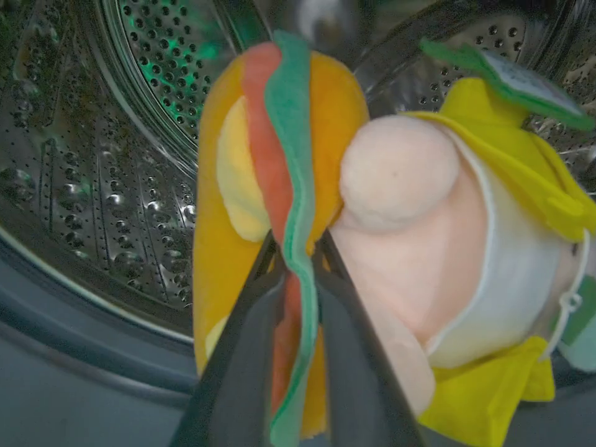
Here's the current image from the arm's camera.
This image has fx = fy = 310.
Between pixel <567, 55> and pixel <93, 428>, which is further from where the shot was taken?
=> pixel <567, 55>
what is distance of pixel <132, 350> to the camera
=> 6.5 inches
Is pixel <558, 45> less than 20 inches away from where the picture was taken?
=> yes
